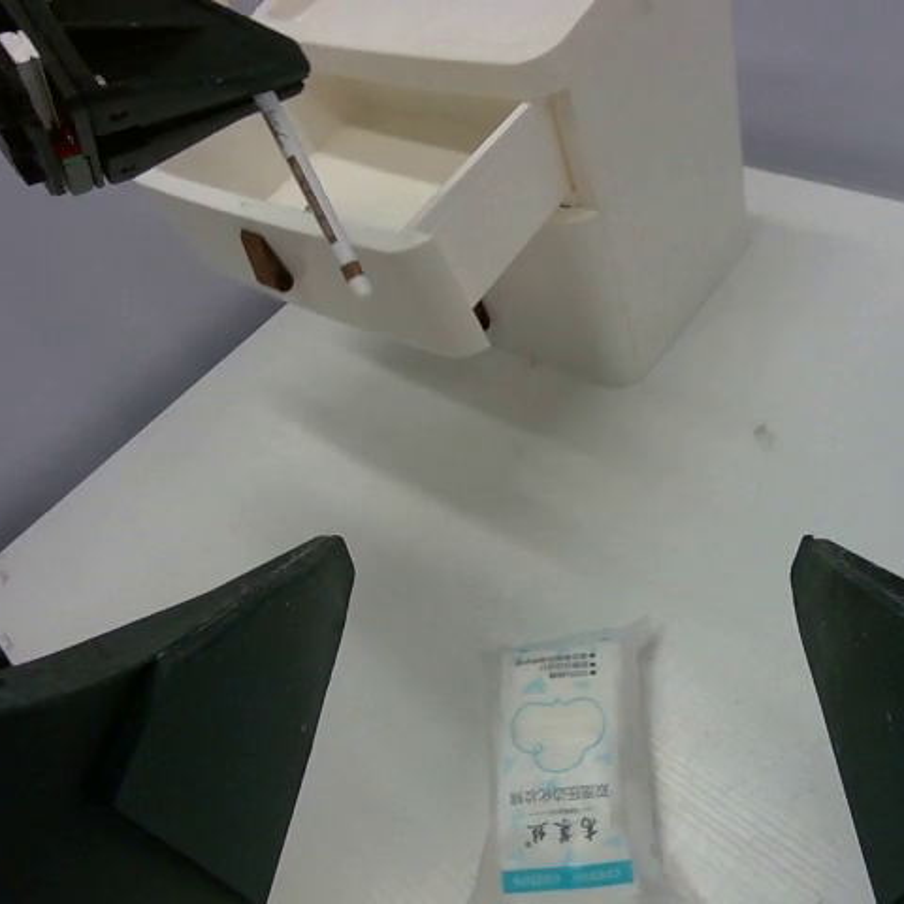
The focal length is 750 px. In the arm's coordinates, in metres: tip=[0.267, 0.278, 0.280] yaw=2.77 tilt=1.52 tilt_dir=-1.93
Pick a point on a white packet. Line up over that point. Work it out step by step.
White packet: pixel (575, 820)
Where the gripper would land: (705, 831)
Error right in the picture ≈ -0.057 m
Error up in the picture ≈ -0.001 m
Picture right, in the arm's axes = (cos(yaw), sin(yaw)) = (cos(2.77), sin(2.77)) = (-0.932, 0.363)
Picture up, in the arm's axes = (-sin(yaw), cos(yaw)) = (-0.363, -0.932)
Move = error right × picture right + error up × picture up = -0.057 × (-0.932, 0.363) + (-0.001) × (-0.363, -0.932) = (0.053, -0.020) m
Target = tip + move = (0.267, 0.278) + (0.053, -0.020) = (0.320, 0.258) m
Distance to move = √(0.053² + (-0.020)²) = 0.057 m
Lined up before the move (within 0.02 m)? 0.057 ≥ 0.02, so no
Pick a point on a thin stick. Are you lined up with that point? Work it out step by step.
Thin stick: pixel (274, 112)
Where the gripper would land: (705, 831)
Error right in the picture ≈ -0.103 m
Error up in the picture ≈ 0.180 m
Picture right, in the arm's axes = (cos(yaw), sin(yaw)) = (cos(2.77), sin(2.77)) = (-0.932, 0.363)
Picture up, in the arm's axes = (-sin(yaw), cos(yaw)) = (-0.363, -0.932)
Move = error right × picture right + error up × picture up = -0.103 × (-0.932, 0.363) + 0.180 × (-0.363, -0.932) = (0.031, -0.205) m
Target = tip + move = (0.267, 0.278) + (0.031, -0.205) = (0.298, 0.073) m
Distance to move = √(0.031² + (-0.205)²) = 0.207 m
Lined up (within 0.02 m)? 0.207 ≥ 0.02, so no
